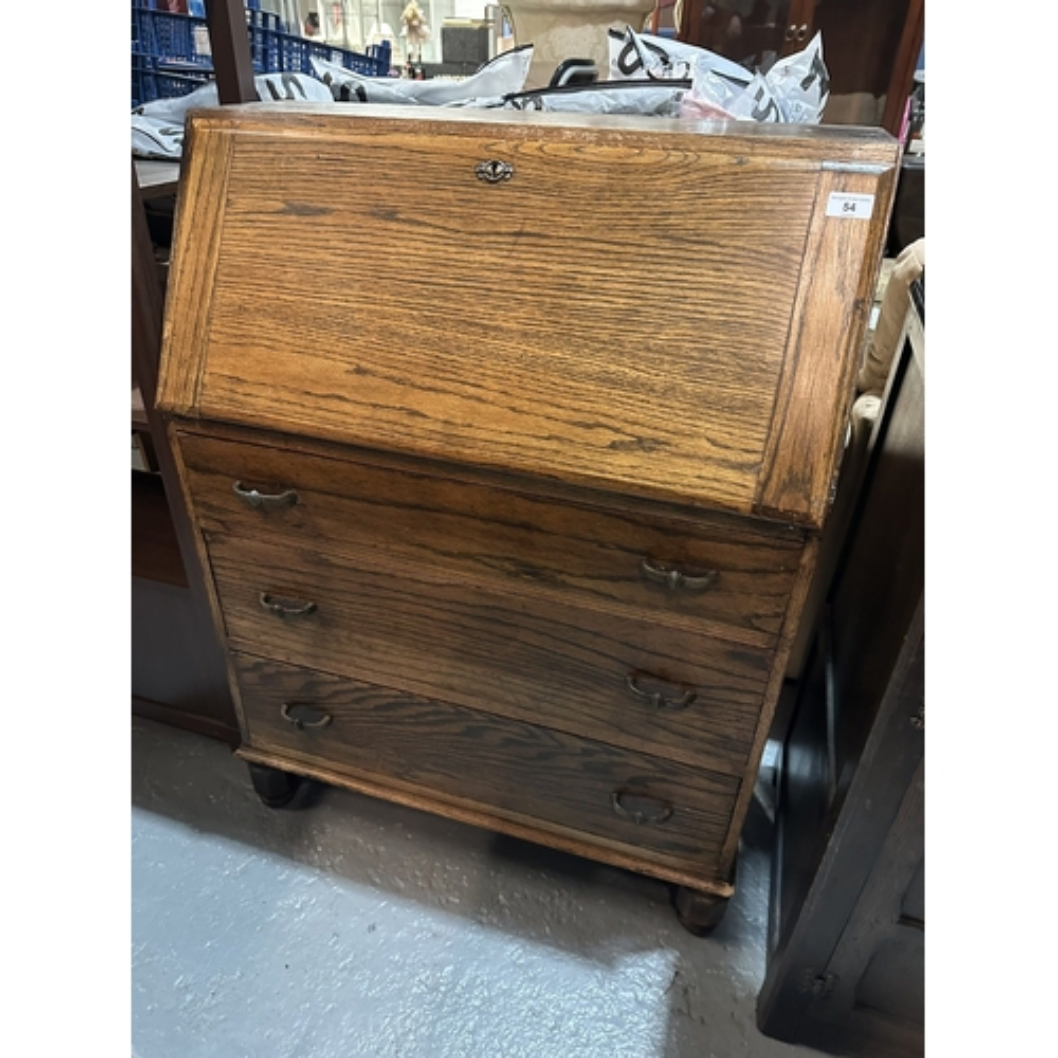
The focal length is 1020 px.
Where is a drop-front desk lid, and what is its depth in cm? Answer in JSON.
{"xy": [534, 288], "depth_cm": 112.5}
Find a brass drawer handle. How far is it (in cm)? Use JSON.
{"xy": [678, 576], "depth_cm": 110.3}
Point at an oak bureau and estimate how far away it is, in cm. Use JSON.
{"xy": [521, 453], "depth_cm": 110.2}
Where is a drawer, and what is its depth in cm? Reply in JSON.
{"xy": [502, 536], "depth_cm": 117.6}
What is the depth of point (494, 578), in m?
1.215
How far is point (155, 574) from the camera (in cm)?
160.2
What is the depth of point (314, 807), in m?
1.658
